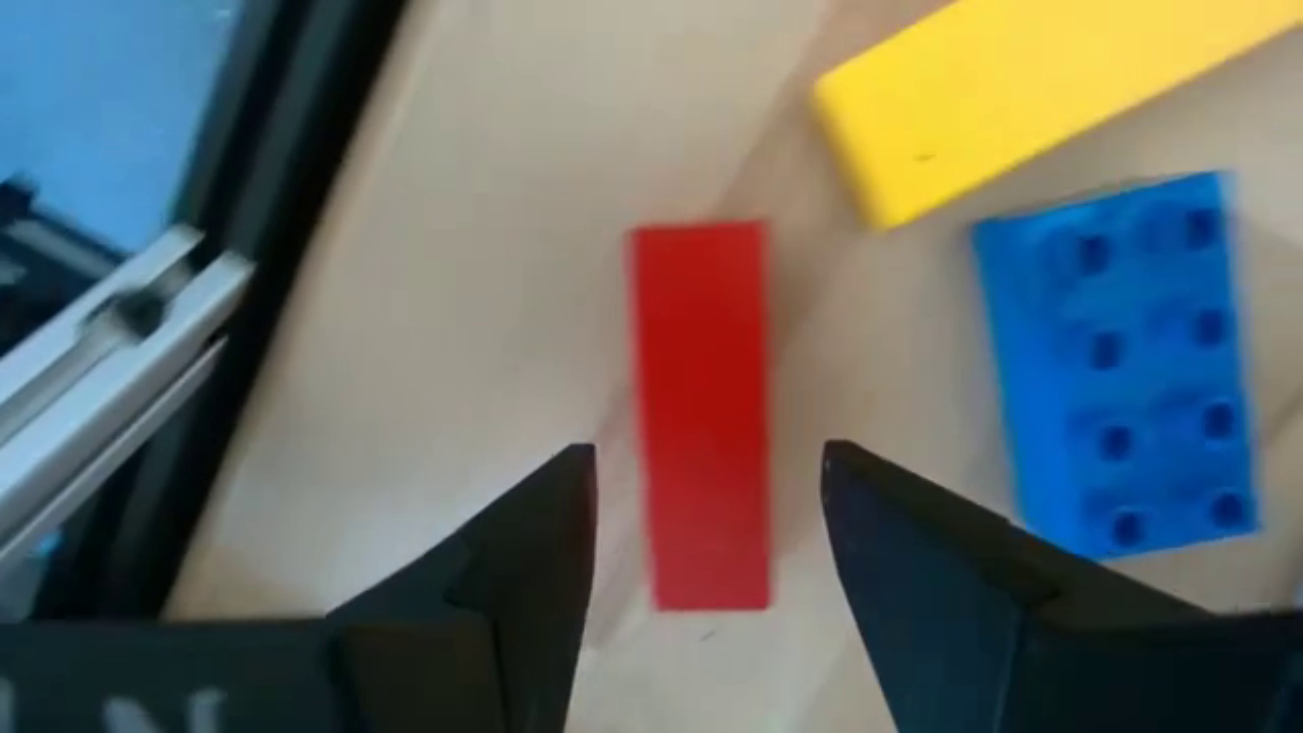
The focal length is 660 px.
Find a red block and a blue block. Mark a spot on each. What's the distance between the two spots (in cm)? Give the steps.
Red block: pixel (701, 408), depth ≈ 11.7 cm
Blue block: pixel (1120, 365), depth ≈ 10.7 cm
Gap in the image plane ≈ 6.9 cm
Depth gap = 11.7 − 10.7 = 1.0 cm
Total distance = √(gap in the image plane² + depth gap²) = √(6.9² + 1.0²) = 7.0 cm
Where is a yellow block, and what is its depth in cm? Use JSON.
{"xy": [1039, 92], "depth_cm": 10.0}
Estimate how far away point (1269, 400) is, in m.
0.12
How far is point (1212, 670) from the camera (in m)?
0.04
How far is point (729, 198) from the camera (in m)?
0.12
